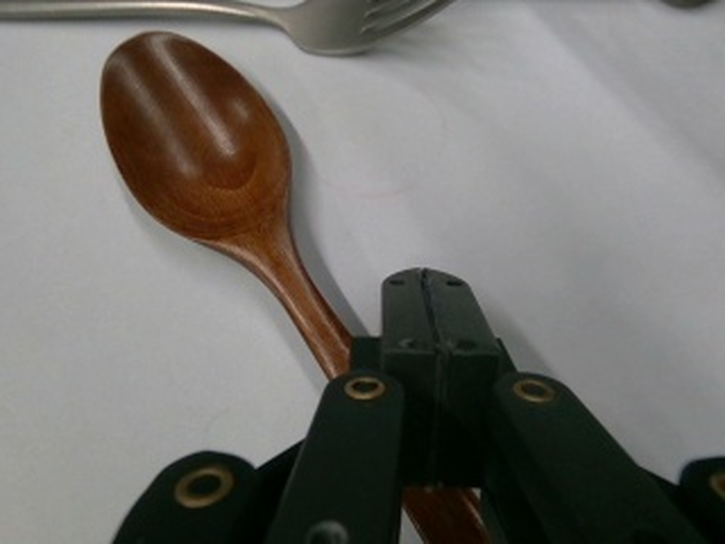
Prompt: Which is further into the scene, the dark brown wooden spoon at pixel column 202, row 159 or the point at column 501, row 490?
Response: The dark brown wooden spoon at pixel column 202, row 159 is further.

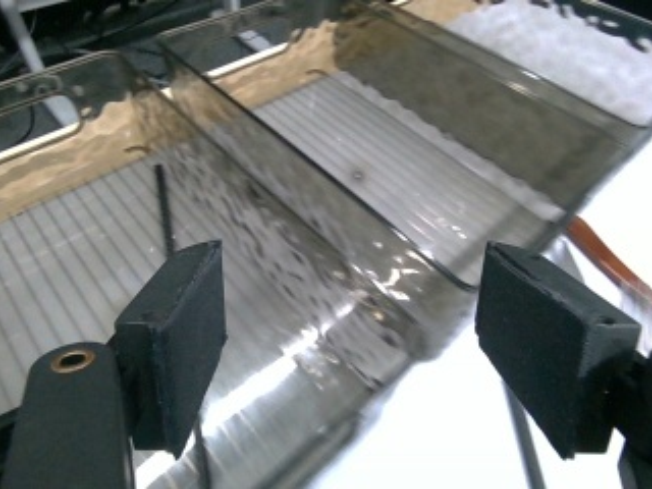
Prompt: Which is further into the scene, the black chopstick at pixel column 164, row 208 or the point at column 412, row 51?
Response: The point at column 412, row 51 is further.

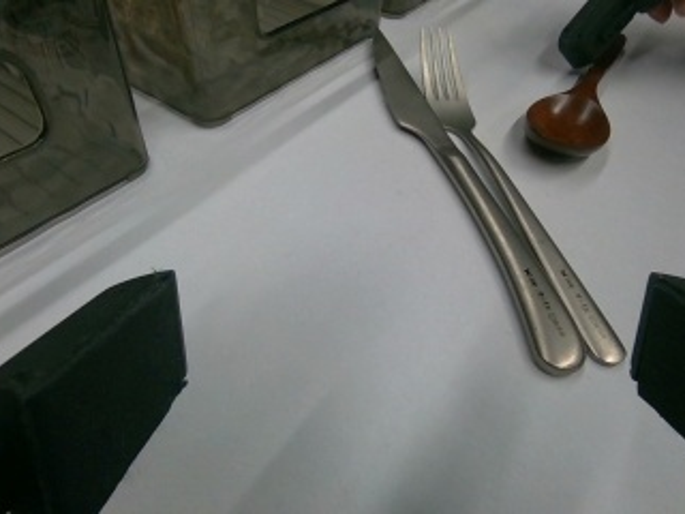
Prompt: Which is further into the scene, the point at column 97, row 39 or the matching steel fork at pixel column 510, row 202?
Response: The matching steel fork at pixel column 510, row 202 is further.

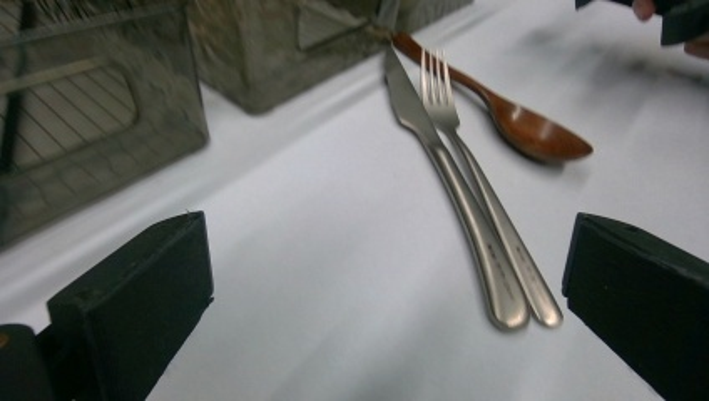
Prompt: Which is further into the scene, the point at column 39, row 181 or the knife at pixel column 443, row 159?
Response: The knife at pixel column 443, row 159 is further.

